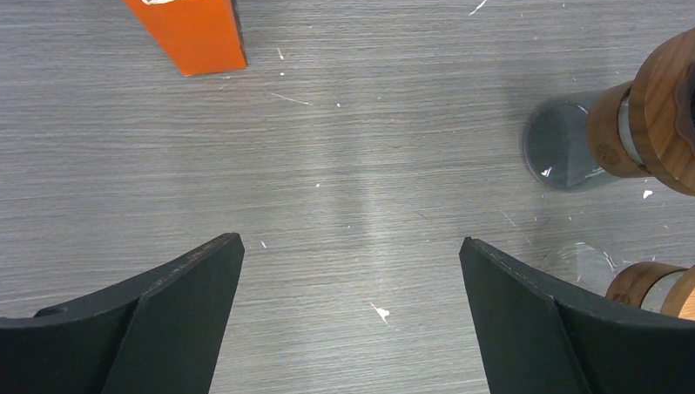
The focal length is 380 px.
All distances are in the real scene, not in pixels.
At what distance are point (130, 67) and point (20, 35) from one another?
89 mm

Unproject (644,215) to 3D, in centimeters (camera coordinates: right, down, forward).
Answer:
(28.6, 1.8, 35.4)

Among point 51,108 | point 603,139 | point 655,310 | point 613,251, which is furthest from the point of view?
point 613,251

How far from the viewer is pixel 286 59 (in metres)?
0.330

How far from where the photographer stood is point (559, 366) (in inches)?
3.03

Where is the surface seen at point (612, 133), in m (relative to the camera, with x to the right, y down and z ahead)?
(0.178, -0.042, 0.246)

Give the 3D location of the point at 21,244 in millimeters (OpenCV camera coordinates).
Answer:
(-270, 39, 314)

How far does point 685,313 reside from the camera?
201 millimetres

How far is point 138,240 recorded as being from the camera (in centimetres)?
32.0

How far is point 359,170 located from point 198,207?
0.143 metres

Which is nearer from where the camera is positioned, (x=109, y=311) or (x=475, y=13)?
(x=109, y=311)

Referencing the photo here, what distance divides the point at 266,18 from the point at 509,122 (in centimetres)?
23.7

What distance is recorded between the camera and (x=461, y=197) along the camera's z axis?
341 mm

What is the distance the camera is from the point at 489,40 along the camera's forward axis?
0.344m

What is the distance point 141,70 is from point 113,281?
0.591 feet

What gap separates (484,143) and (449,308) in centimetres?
15.4

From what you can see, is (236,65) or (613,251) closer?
(236,65)

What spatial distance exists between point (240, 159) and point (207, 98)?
2.36 inches

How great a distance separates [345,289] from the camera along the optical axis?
33.3 cm

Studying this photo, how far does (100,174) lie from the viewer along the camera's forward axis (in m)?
0.319

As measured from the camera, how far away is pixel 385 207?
336mm

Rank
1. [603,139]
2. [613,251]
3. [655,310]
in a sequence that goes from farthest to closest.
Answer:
[613,251] → [603,139] → [655,310]

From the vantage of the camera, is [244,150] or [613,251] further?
[613,251]
